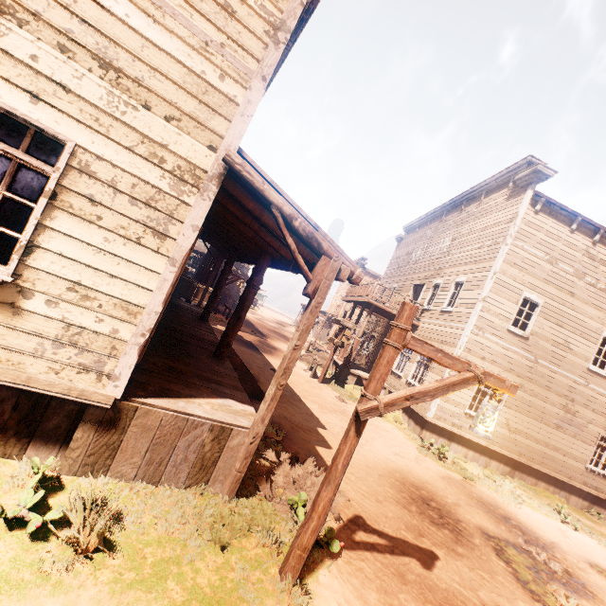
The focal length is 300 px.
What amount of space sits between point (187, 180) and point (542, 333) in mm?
14796

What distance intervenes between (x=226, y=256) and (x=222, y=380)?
839cm

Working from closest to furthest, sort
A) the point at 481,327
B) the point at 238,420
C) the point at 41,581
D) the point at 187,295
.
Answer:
the point at 41,581
the point at 238,420
the point at 481,327
the point at 187,295

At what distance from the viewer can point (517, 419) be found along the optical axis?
12.6 meters

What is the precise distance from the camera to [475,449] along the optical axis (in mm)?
12594

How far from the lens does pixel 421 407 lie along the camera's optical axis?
13.0 m

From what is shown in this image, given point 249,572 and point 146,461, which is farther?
point 146,461

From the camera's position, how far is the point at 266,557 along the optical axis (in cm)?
354

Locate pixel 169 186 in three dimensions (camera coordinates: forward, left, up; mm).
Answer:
(3367, 1478, 1300)

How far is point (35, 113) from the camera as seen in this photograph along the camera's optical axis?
284cm

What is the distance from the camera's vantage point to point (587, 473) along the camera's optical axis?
42.4 ft

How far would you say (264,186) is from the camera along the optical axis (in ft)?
11.8

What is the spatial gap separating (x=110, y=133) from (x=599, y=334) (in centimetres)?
1780

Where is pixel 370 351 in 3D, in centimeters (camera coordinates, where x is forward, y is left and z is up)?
(2131, -476, -343)

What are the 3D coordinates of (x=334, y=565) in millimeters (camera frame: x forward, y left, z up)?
(3906, -409, -3387)

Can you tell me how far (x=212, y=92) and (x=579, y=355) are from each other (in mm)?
16440

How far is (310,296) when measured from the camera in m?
4.11

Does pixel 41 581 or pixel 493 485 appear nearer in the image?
pixel 41 581

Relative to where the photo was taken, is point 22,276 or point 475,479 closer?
point 22,276

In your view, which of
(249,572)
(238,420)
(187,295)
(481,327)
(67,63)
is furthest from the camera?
(187,295)

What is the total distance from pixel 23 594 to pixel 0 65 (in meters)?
4.35

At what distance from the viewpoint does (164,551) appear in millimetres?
3072

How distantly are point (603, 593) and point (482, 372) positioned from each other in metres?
7.76
